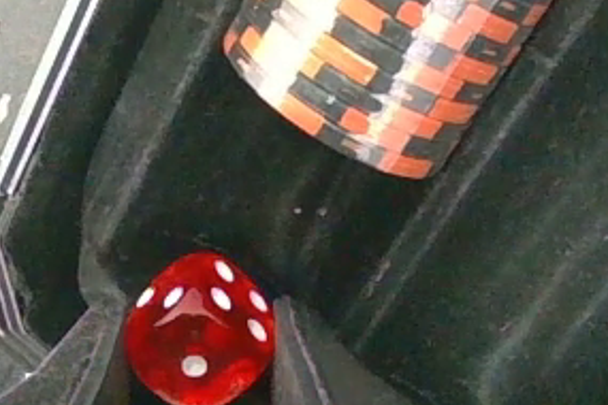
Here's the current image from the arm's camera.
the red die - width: 0.024 m
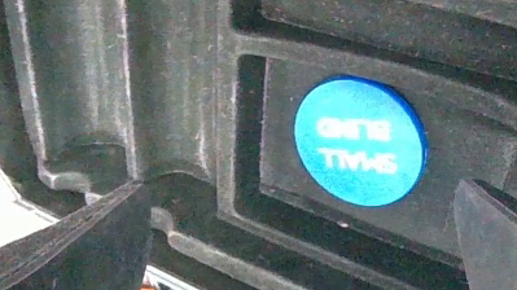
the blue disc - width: 0.049 m
